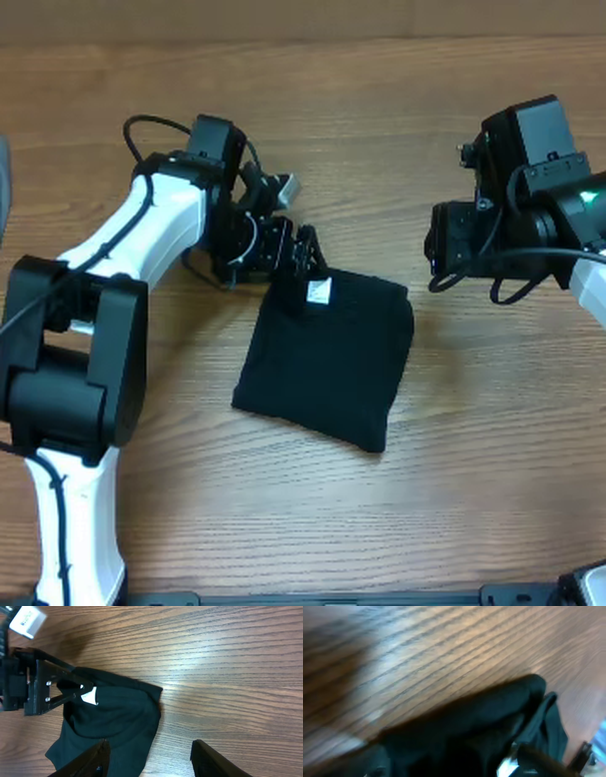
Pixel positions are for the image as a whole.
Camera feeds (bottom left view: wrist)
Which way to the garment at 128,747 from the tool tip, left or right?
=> left
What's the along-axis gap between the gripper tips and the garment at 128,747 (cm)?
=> 14.3 cm
